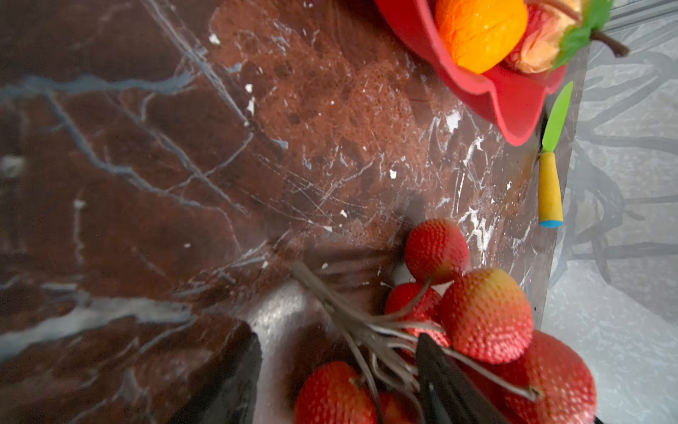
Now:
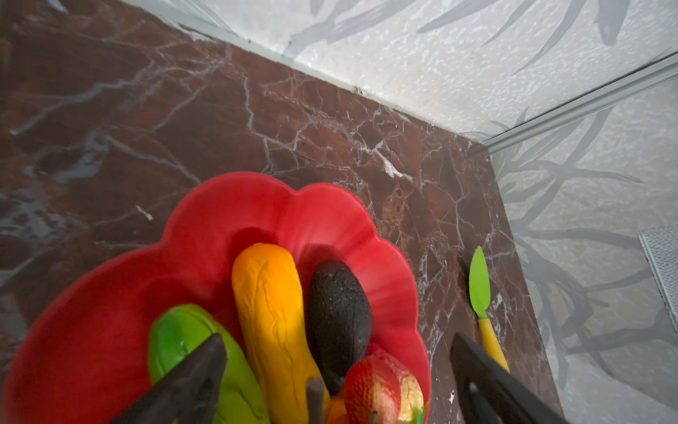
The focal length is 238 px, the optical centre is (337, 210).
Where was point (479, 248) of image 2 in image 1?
[572, 83]
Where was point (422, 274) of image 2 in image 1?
hidden
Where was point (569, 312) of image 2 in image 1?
[594, 222]
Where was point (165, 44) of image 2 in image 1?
out of view
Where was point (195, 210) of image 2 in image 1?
out of view
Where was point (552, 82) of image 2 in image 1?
out of view
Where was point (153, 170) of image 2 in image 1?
out of view
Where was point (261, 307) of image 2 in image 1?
out of view
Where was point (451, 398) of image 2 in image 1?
[508, 186]
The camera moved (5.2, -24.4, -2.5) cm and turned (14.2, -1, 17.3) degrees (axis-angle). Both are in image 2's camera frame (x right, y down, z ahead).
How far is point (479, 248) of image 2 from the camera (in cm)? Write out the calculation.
Same point in image 1: (572, 83)
Lens distortion: small, but non-square pixels can throw off triangulation
Estimated depth: about 41.8 cm
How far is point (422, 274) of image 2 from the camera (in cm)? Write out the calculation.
Same point in image 1: hidden, so can't triangulate
Estimated depth: about 33.2 cm
